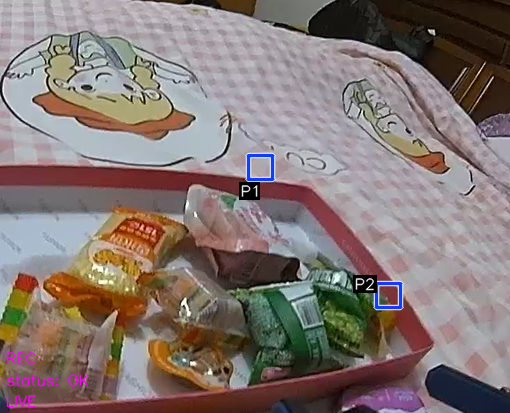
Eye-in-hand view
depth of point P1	45 centimeters
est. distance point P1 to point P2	21 centimeters
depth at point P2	28 centimeters
